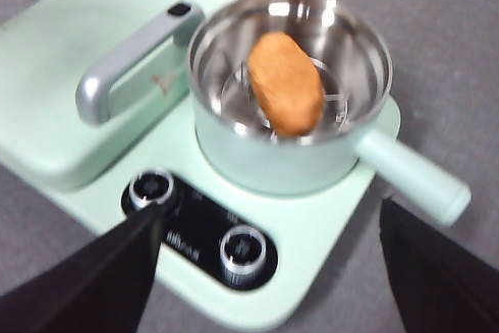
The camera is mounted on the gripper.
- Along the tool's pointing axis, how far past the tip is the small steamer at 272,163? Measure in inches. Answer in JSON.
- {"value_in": 7.3}
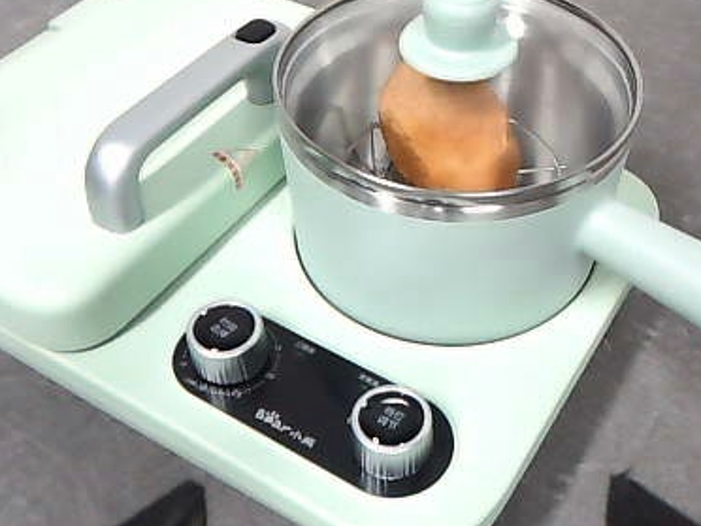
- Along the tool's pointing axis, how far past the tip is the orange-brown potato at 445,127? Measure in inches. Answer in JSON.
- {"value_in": 9.8}
